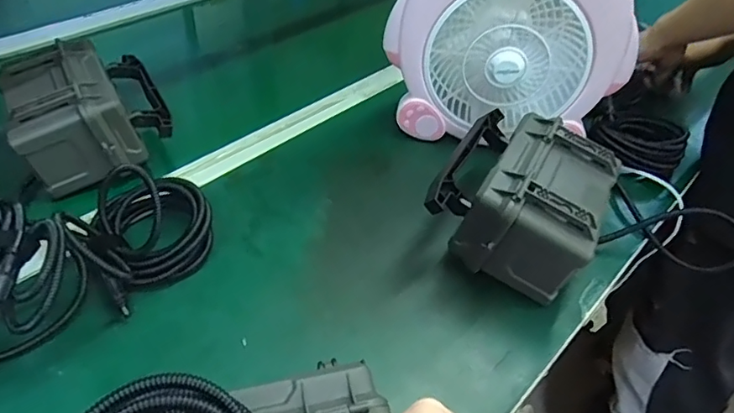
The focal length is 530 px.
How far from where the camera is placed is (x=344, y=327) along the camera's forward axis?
0.485 meters

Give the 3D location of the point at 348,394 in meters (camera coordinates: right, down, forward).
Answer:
(-0.011, 0.117, 0.330)

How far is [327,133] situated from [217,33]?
551 millimetres

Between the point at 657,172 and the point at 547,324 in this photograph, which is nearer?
the point at 547,324

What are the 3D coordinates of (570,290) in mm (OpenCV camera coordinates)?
(202, 84, 530)

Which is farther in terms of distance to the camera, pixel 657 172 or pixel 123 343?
pixel 657 172

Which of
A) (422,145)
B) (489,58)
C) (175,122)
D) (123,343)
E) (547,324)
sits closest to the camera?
(123,343)

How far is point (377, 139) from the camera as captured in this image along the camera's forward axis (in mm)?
677

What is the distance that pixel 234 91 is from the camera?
3.788ft

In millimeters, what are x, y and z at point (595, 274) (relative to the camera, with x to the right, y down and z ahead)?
(230, 69, 537)

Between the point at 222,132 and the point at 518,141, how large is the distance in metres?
0.800

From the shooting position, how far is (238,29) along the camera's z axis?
109.3cm

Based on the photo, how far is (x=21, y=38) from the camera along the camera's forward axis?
0.821 m

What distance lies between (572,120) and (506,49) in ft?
0.415

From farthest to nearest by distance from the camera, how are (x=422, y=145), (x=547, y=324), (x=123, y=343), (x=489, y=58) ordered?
(x=422, y=145), (x=489, y=58), (x=547, y=324), (x=123, y=343)

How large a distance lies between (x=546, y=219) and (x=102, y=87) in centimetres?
46.8

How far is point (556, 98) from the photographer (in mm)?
673

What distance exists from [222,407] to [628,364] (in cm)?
73.4

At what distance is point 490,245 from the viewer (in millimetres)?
483

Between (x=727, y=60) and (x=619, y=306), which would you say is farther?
(x=619, y=306)

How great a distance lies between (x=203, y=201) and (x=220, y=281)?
8.3 centimetres

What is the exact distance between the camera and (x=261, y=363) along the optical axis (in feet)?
1.480

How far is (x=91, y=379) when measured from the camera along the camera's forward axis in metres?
0.435
